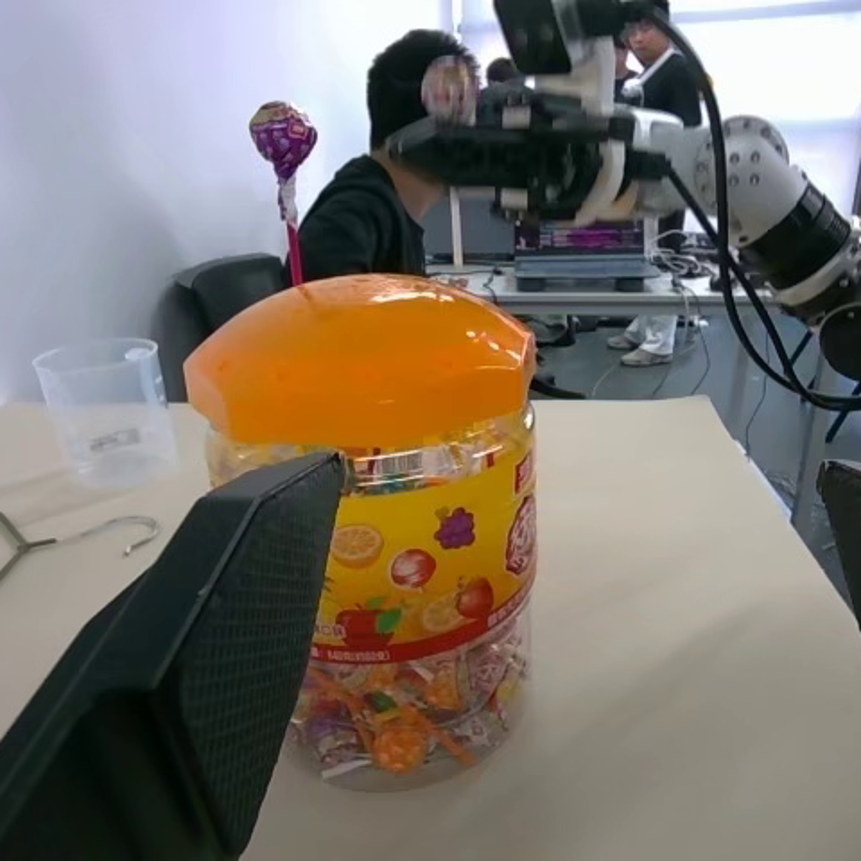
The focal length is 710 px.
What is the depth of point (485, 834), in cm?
27.8
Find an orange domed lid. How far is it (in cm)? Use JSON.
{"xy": [361, 359], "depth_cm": 25.4}
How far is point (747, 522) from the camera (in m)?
0.50
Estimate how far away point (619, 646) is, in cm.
38.6
